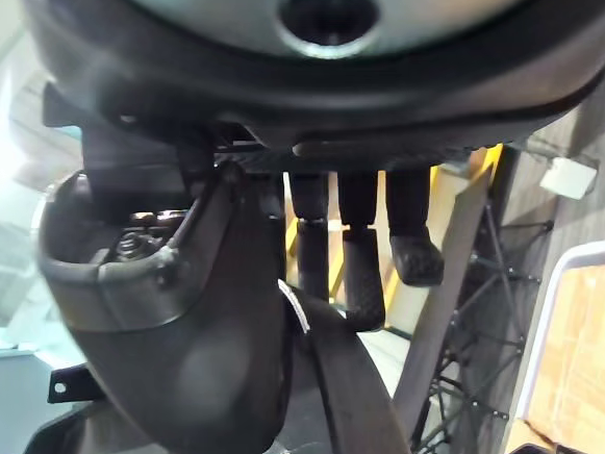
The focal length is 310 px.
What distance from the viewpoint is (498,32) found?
44 mm

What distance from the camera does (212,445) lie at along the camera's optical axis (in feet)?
0.210

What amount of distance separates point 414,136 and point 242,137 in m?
0.037

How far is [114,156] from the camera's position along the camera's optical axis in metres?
0.060

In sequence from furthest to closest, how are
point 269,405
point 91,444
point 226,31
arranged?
point 91,444
point 269,405
point 226,31

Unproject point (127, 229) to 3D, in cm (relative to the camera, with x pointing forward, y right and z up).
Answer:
(6.1, -3.4, -0.1)

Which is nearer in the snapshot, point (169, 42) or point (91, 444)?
point (169, 42)

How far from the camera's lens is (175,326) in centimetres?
5.4

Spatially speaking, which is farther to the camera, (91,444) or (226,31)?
(91,444)

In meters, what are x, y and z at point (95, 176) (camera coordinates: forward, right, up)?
(0.060, -0.040, 0.010)

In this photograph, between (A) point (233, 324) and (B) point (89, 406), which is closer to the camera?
(A) point (233, 324)

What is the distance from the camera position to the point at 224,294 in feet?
0.199

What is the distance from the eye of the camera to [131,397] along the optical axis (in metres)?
0.059

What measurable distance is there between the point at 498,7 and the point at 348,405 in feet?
0.267

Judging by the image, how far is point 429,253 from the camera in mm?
128

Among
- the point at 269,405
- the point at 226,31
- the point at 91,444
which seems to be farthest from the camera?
the point at 91,444

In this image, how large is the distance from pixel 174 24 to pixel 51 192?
0.047m

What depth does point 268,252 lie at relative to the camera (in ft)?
0.241

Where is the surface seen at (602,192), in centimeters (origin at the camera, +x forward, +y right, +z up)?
(108.3, 104.3, 12.1)

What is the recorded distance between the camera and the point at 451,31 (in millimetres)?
44

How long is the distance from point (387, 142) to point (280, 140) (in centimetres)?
2.2

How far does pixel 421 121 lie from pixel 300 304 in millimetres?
61
